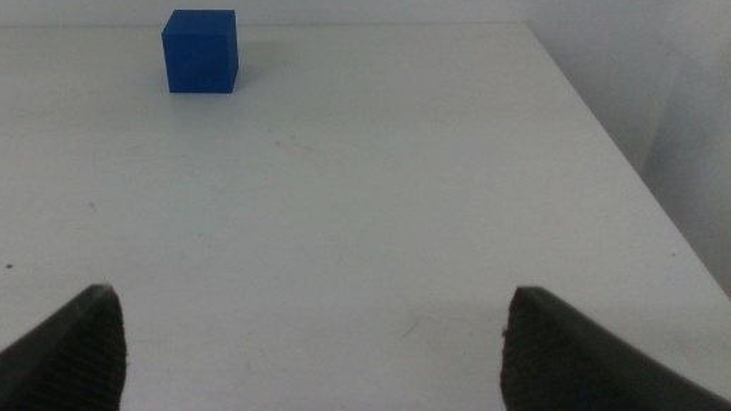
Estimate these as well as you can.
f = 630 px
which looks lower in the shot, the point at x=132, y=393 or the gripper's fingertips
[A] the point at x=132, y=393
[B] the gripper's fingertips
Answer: A
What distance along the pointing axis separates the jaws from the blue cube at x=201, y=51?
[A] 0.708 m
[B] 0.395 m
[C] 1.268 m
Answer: B
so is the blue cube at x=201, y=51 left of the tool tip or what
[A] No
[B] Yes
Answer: B
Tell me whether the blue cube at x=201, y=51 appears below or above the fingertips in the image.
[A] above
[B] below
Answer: A
